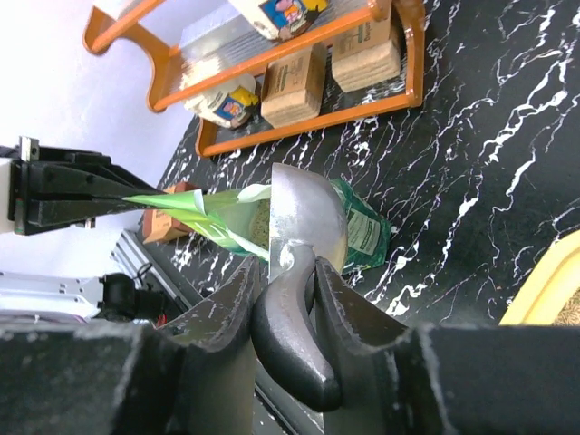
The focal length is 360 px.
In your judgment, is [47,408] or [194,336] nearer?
[47,408]

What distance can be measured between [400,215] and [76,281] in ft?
1.859

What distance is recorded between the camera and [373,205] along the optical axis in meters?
0.531

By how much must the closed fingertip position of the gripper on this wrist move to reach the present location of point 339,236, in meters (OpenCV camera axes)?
(0.024, -0.012, 0.024)

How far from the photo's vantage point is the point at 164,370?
0.140 ft

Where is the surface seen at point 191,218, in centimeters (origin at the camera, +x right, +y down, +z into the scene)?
(-10.0, -0.2, 34.9)

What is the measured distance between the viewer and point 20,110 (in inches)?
28.23

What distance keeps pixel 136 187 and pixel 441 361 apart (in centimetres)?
37.3

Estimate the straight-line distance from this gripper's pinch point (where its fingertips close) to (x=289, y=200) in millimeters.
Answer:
36

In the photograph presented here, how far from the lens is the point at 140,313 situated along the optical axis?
716 mm

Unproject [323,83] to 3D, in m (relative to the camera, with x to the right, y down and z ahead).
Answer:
(0.054, -0.244, 0.629)

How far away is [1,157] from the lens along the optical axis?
29.9 centimetres

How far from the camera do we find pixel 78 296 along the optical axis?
2.005 feet

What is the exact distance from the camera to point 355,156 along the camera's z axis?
57.5cm

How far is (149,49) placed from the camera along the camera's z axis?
0.696 meters

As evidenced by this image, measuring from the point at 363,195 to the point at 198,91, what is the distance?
13.65 inches

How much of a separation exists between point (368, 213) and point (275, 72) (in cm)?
33.7

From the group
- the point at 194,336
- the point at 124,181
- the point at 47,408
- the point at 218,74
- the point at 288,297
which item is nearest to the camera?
the point at 47,408

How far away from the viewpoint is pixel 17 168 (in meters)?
0.278

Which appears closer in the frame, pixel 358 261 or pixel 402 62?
pixel 358 261

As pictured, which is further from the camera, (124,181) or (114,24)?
(114,24)

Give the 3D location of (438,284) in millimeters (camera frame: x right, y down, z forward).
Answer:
(182, 79, 444)

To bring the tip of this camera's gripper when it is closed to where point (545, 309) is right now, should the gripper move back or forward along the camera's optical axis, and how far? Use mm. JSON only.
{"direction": "forward", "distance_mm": 116}

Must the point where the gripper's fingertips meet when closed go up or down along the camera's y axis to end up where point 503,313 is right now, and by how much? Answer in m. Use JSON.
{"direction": "down", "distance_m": 0.083}

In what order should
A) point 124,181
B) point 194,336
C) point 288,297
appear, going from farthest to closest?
1. point 124,181
2. point 288,297
3. point 194,336

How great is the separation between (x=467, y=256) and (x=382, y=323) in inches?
15.84

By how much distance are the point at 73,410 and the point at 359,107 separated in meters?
0.585
